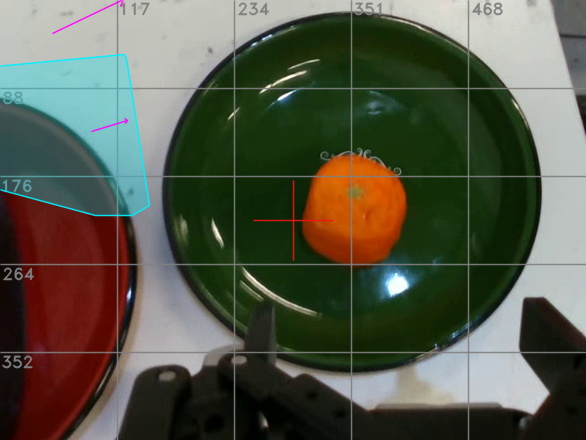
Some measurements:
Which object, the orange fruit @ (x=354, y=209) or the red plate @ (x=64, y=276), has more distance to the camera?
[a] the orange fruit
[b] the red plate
b
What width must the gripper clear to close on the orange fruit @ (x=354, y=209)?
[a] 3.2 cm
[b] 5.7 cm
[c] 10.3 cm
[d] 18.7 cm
b
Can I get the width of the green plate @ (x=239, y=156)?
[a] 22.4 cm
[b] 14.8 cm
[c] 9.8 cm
a
